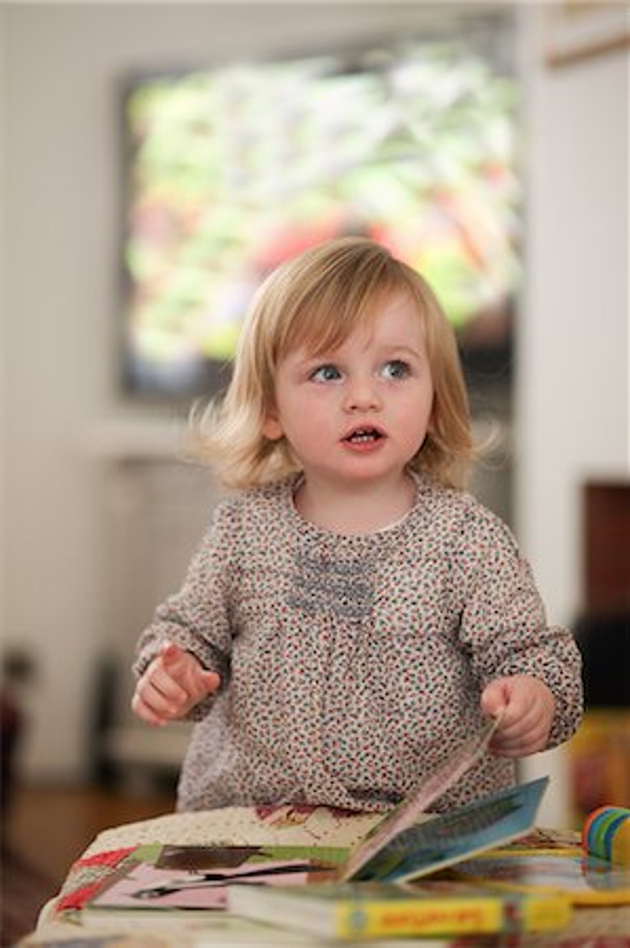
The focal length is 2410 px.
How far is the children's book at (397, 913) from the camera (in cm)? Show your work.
Edges: (229, 913), (570, 913)
True size ≈ 18.2 cm
Size in the image = 570 − 229 = 341 px
Depth = focal length × true size / size in the image = 2410 × 18.2 / 341 = 128.6 cm
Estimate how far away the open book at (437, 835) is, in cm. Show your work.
Edges: (340, 870), (495, 732)
True size ≈ 11.8 cm
Size in the image = √((495 − 340)² + (870 − 732)²) = 208 px
Depth = focal length × true size / size in the image = 2410 × 11.8 / 208 = 136.7 cm
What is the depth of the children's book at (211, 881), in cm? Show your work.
Edges: (106, 876), (327, 874)
True size ≈ 13.2 cm
Size in the image = √((327 − 106)² + (876 − 874)²) = 221 px
Depth = focal length × true size / size in the image = 2410 × 13.2 / 221 = 143.9 cm
